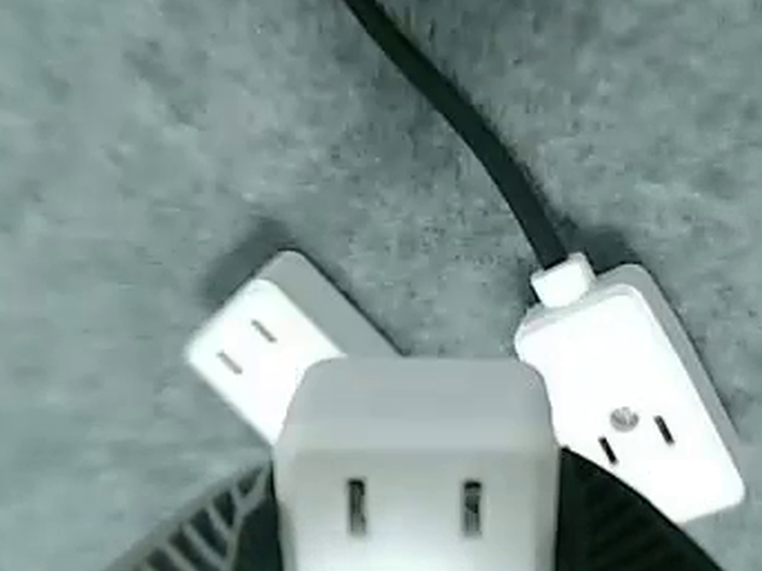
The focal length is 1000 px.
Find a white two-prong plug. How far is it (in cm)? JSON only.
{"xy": [638, 407], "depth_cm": 19.6}
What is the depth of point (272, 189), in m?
0.215
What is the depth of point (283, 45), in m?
0.204
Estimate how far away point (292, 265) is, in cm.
21.5
